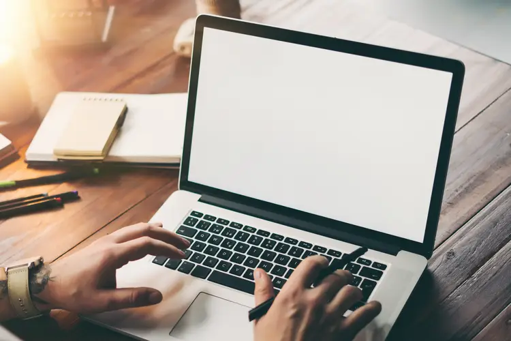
For this image, determine the depth of the wristwatch. [centimeters]
=> 111.7 centimetres
For this image, determine the depth of the black pen at (321, 276). [centimeters]
=> 106.5 centimetres
For this image, determine the depth of the keyboard key at (232, 282). [centimeters]
=> 111.0 centimetres
For this image, determine the depth of the screen bezel. [centimeters]
=> 112.2 centimetres
